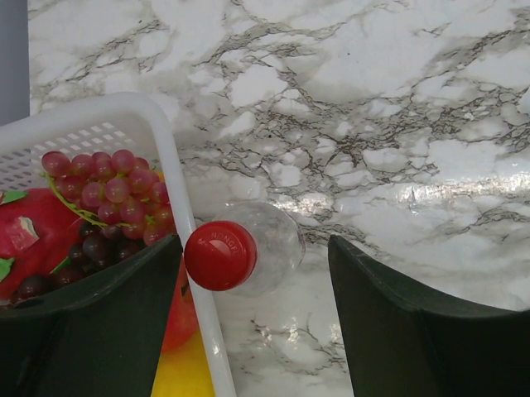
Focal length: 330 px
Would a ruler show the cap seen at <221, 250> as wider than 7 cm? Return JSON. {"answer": false}
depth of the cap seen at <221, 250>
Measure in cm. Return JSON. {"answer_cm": 14.1}
